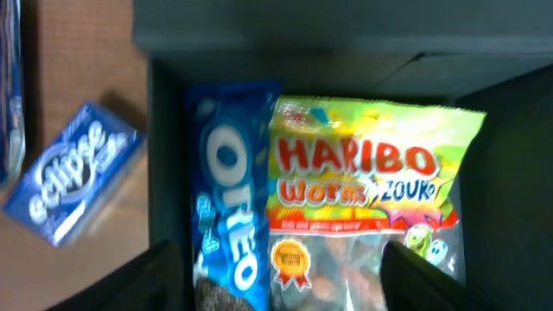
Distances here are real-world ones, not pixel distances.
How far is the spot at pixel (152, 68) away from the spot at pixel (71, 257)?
About 14.3 centimeters, straight-line.
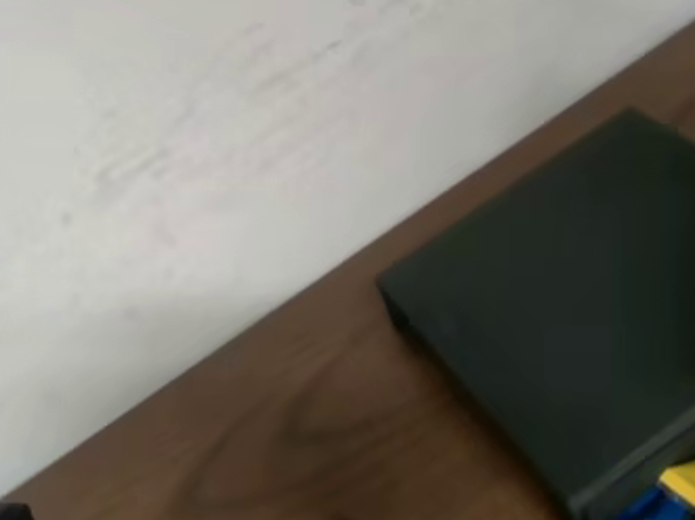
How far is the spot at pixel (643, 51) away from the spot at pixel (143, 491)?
About 56.9 centimeters, straight-line.
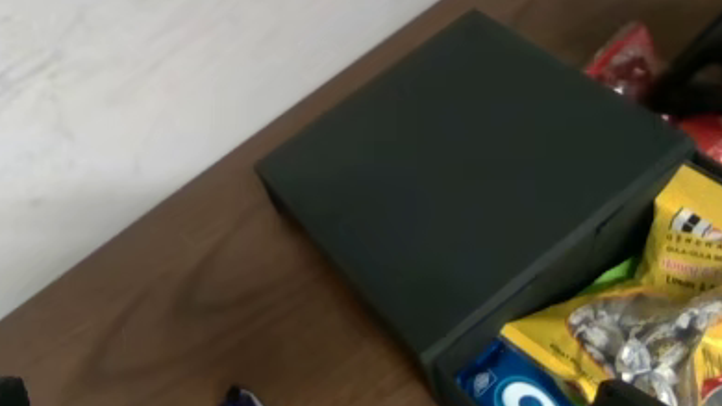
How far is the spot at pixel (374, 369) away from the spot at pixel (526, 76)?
About 21.8 centimeters, straight-line.
